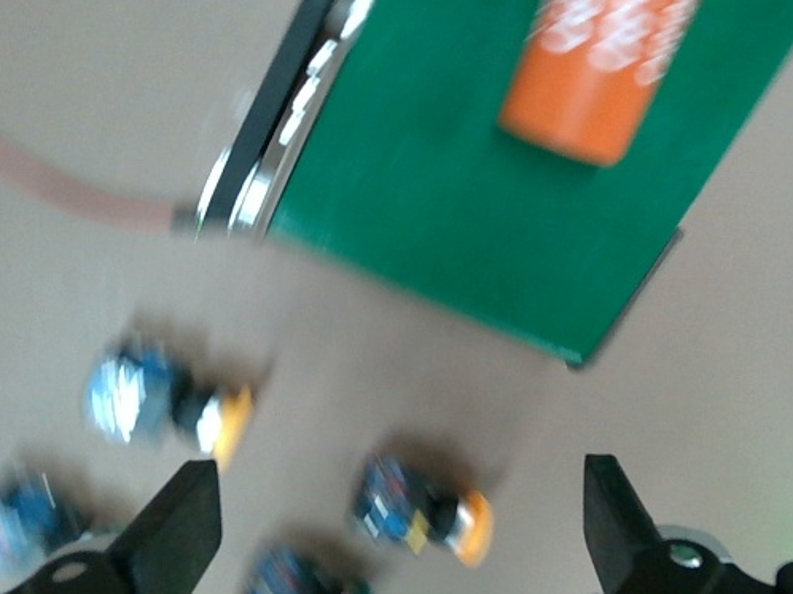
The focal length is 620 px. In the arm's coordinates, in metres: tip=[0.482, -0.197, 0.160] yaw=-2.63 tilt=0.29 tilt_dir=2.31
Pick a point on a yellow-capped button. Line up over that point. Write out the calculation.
Yellow-capped button: at (427, 510)
Going straight down, the gripper lands at: (402, 296)
Offset right in the picture ≈ 0.007 m
Offset up in the picture ≈ -0.157 m
Picture right, in the arm's axes = (cos(yaw), sin(yaw)) = (cos(-2.63), sin(-2.63)) = (-0.872, -0.490)
Picture up, in the arm's axes = (-sin(yaw), cos(yaw)) = (0.490, -0.872)
Move = offset right * picture right + offset up * picture up = 0.007 * (-0.872, -0.490) + (-0.157) * (0.490, -0.872) = (-0.083, 0.133) m
Target = tip + move = (0.482, -0.197) + (-0.083, 0.133) = (0.399, -0.064) m
Distance to move = sqrt((-0.083)^2 + 0.133^2) = 0.157 m
Lined up to begin with (within 0.02 m)? 0.157 >= 0.02, so no
